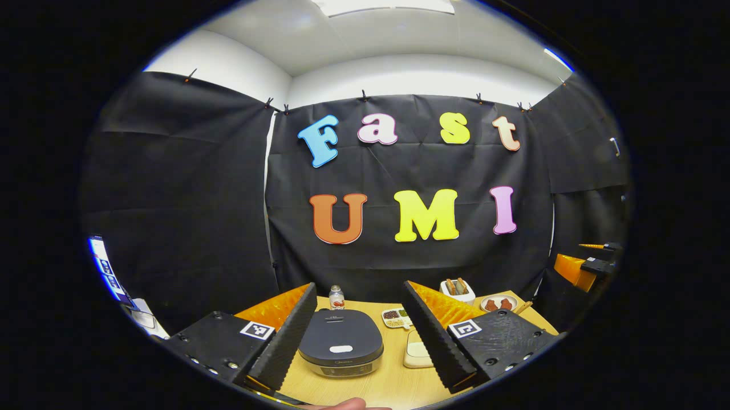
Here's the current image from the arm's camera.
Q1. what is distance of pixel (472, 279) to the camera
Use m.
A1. 0.778 metres

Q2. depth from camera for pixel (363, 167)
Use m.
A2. 0.944 metres

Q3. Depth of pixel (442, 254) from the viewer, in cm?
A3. 80.7 centimetres

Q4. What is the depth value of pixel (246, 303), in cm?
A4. 73.2 centimetres

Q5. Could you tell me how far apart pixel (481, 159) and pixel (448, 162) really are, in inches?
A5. 7.9 inches

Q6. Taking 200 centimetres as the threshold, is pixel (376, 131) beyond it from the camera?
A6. nope

